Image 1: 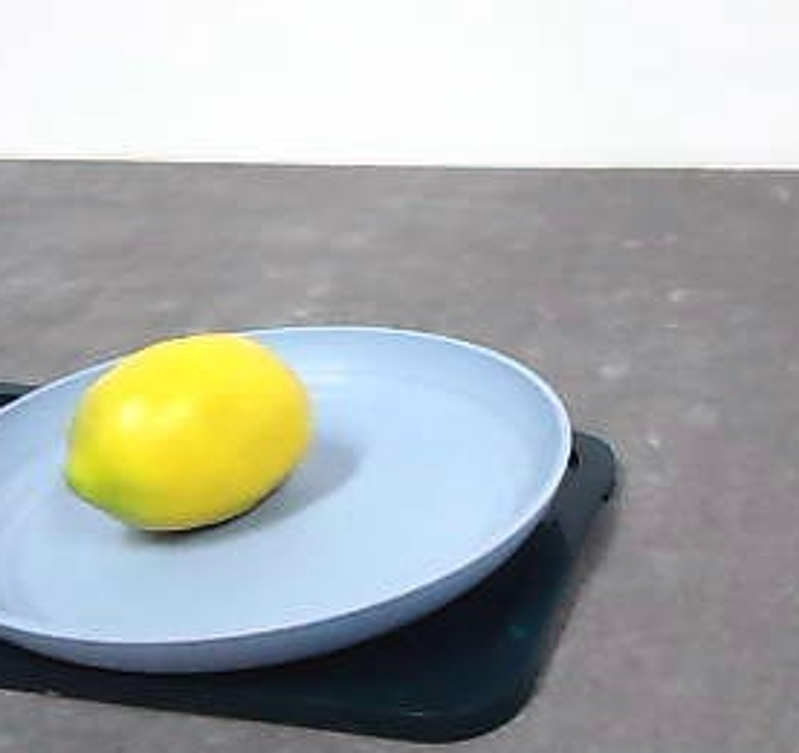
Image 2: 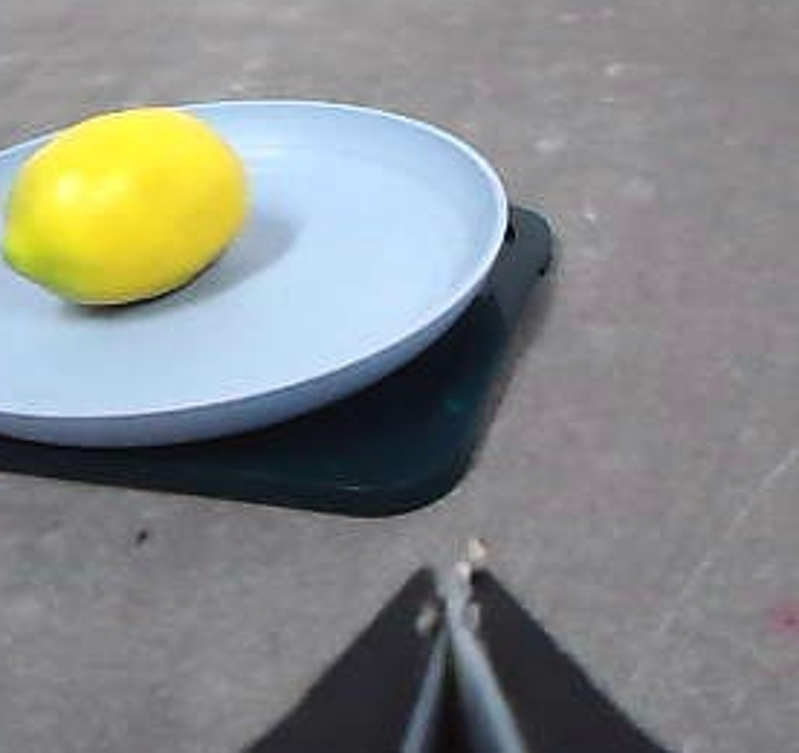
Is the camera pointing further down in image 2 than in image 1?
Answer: yes
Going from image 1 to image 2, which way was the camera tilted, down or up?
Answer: down
